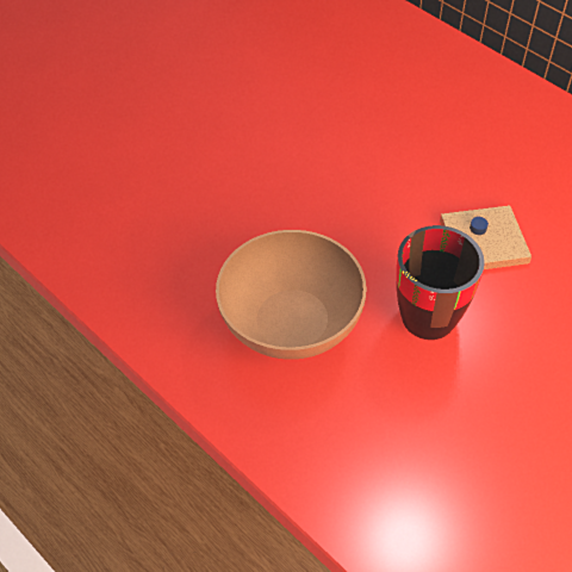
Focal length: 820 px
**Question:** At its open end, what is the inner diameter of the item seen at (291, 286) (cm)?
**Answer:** 13.0

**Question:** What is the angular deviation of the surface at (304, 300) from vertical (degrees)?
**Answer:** 90

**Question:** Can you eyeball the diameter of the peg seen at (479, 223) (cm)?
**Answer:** 1.8

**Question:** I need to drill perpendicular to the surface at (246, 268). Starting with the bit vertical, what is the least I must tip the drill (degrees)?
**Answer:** 62

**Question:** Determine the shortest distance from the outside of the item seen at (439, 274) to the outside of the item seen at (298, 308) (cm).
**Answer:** 2.8

